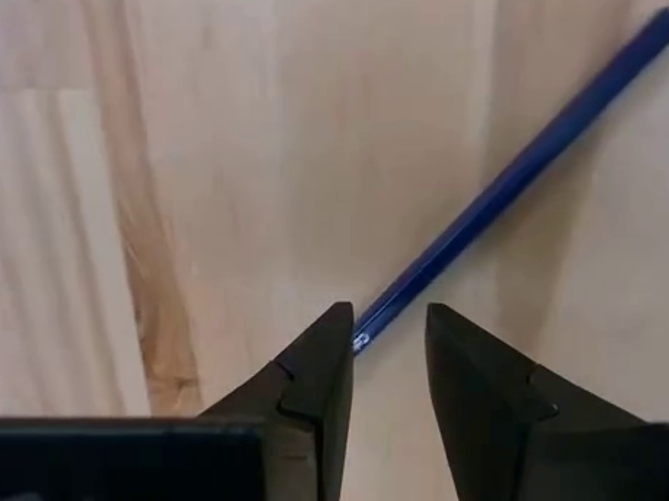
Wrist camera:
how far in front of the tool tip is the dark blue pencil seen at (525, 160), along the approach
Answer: about 1.9 cm
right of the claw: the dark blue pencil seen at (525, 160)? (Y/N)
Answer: Y
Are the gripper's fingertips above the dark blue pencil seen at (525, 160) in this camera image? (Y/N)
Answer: N
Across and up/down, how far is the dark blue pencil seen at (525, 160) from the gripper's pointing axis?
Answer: right 3.2 cm and up 3.5 cm
